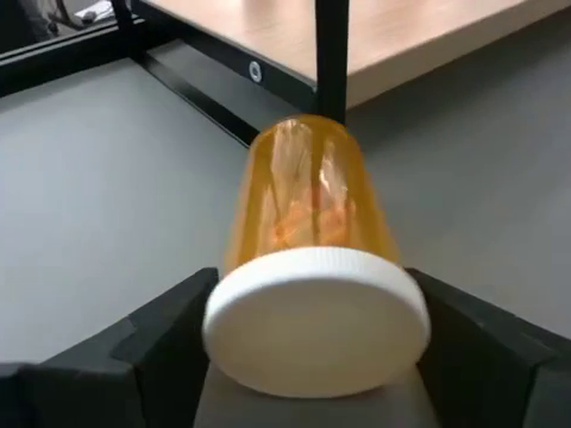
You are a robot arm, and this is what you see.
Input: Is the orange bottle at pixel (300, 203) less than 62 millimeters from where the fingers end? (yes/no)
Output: yes
